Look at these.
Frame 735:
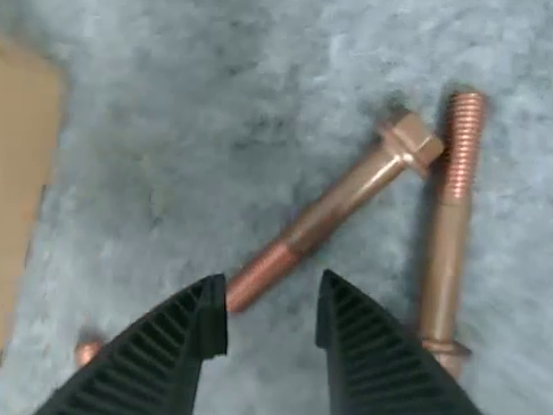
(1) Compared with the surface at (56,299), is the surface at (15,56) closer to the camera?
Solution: yes
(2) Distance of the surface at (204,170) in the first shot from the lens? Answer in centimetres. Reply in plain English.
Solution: It's 14.1 cm away.
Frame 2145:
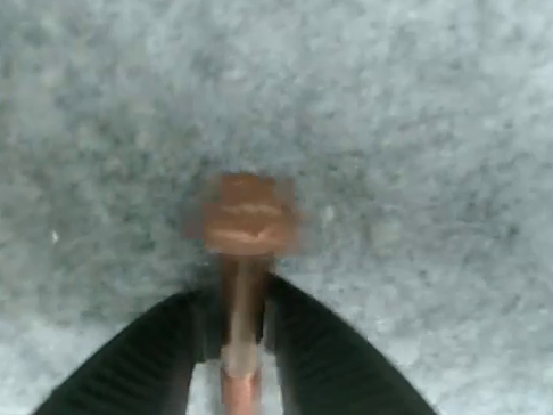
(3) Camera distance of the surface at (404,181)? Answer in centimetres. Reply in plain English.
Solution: 13.8 cm, roughly.
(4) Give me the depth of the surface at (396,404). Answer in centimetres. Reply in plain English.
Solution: Its depth is about 8.4 cm.
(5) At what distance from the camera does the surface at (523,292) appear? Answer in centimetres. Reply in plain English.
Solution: Its depth is about 16.3 cm.
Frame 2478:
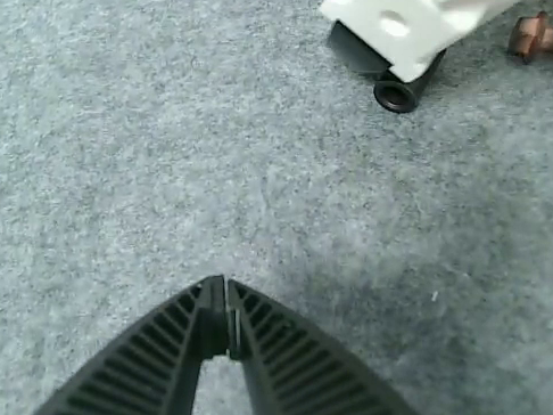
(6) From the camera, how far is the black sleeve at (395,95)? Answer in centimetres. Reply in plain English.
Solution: I'd estimate 17.1 cm.
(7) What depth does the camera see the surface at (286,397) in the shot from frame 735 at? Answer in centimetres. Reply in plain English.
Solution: I'd say 15.1 cm.
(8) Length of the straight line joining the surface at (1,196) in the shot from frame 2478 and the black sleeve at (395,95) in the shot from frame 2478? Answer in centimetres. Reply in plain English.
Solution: It comes to 14.0 cm.
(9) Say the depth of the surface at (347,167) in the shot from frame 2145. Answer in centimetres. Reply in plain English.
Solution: Close to 13.4 cm.
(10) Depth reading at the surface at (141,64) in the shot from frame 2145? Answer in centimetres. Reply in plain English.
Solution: It's 11.5 cm away.
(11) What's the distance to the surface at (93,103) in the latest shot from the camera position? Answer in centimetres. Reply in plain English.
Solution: The surface at (93,103) in the latest shot sits about 19.1 cm away.
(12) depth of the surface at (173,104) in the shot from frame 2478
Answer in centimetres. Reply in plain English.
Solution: The surface at (173,104) in the shot from frame 2478 sits about 18.6 cm away.
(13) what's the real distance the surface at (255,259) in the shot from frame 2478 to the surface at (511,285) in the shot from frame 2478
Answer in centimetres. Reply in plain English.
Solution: Looks like 7.4 cm.
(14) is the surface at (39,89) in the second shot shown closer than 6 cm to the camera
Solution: no
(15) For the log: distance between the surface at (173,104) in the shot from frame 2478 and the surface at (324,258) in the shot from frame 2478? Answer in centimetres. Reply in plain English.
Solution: The distance is about 7.9 cm.
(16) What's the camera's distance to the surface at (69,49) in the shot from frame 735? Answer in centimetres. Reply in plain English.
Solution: Depth: 14.0 cm.
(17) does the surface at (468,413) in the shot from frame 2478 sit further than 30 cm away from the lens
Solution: no
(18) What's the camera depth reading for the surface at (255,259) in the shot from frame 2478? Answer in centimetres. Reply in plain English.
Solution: Estimated at 16.2 cm.
